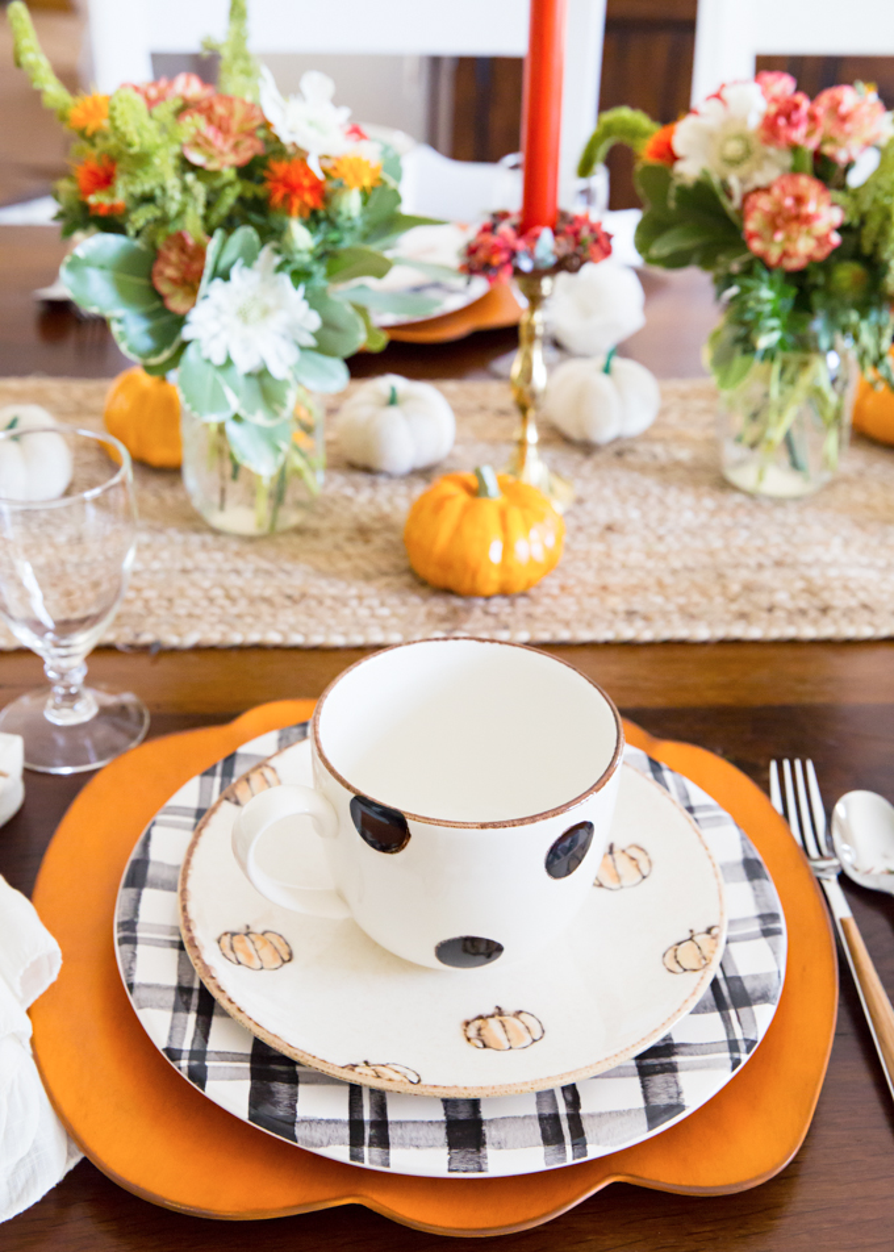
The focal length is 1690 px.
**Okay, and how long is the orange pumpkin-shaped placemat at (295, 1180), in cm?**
29.5 cm

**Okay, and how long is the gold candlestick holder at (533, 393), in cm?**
15.8 cm

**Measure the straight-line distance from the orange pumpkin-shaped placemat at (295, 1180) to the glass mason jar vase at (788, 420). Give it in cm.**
67.7 cm

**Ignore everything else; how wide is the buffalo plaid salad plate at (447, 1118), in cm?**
23.4 cm

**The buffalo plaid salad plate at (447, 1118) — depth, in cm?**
61.1 cm

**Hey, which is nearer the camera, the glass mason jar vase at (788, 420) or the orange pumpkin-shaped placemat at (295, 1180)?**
the orange pumpkin-shaped placemat

